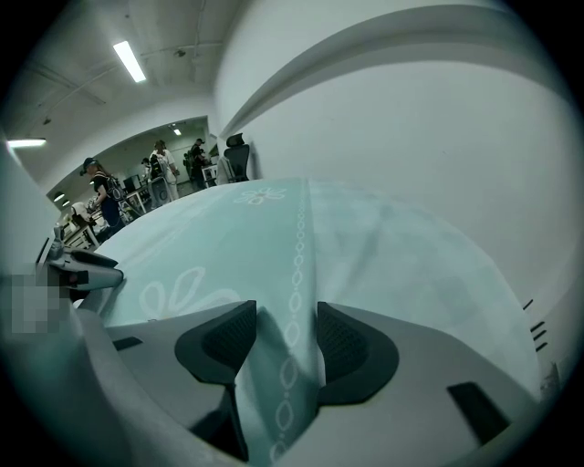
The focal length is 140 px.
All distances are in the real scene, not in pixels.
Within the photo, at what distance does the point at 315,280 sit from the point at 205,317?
10.5cm

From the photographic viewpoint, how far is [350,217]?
0.810ft

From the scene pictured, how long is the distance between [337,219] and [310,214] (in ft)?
0.168

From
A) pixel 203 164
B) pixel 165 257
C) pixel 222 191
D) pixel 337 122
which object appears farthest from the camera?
pixel 203 164

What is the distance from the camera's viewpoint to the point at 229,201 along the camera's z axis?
0.382 meters

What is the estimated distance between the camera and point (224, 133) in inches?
95.52

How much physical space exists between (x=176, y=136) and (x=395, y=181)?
6885 mm

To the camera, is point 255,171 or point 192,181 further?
point 192,181

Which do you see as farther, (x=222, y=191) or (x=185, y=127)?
(x=185, y=127)

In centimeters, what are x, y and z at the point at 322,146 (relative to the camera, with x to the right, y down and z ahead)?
(21.8, -60.2, 84.8)

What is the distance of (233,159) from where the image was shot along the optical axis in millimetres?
1743

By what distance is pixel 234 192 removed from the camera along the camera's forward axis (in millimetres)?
455

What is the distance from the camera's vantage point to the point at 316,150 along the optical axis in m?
0.911

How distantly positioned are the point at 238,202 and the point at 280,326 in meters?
0.331

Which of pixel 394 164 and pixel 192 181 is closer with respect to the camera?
pixel 394 164

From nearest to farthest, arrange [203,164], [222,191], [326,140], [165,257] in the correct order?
1. [165,257]
2. [222,191]
3. [326,140]
4. [203,164]

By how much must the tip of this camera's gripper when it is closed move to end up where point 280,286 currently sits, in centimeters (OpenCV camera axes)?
(-0.3, 0.1, 2.9)

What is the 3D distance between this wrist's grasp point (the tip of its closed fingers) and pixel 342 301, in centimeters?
5.8

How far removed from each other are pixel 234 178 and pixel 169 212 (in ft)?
4.758

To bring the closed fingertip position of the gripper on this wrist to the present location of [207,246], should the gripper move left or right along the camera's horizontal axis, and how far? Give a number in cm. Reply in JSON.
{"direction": "left", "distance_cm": 12.5}

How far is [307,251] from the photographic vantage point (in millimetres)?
179

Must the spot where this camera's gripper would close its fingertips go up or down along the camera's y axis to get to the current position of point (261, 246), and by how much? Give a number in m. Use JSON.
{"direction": "up", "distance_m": 0.035}

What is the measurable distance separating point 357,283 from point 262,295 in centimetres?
9.7

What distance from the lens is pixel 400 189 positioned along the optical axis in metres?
0.561

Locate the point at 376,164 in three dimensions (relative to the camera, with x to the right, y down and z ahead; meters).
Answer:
(0.448, -0.363, 0.614)

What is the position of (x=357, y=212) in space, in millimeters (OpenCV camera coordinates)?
(133, -42, 260)

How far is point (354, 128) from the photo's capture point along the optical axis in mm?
613
